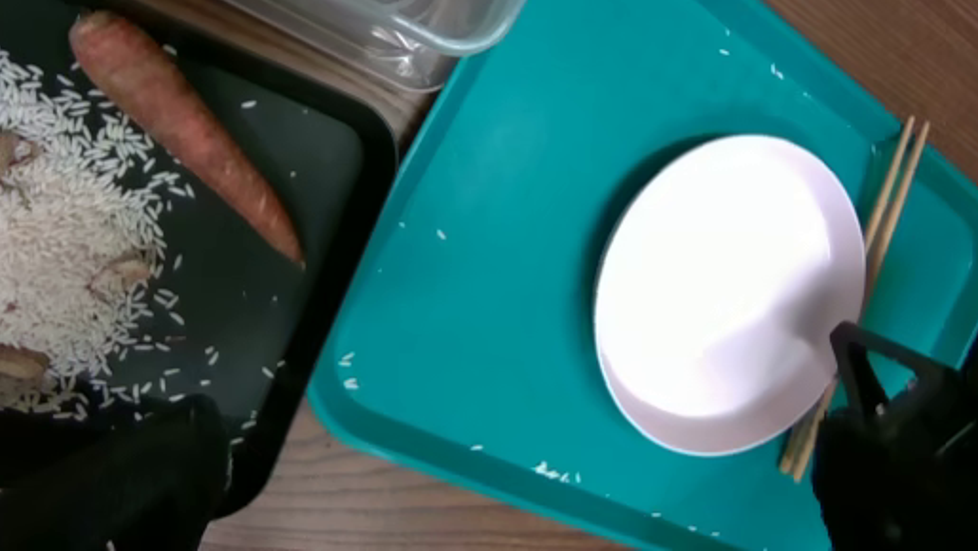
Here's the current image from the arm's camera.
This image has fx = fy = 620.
**Planning a pinch grasp: is the carrot near [126, 63] narrower than the 0.035 m finger gap? Yes or no?**
Yes.

**For my depth test, please say which of the black tray near [316, 133] and the carrot near [126, 63] is the farther object. Tell me briefly.**
Looks like the black tray.

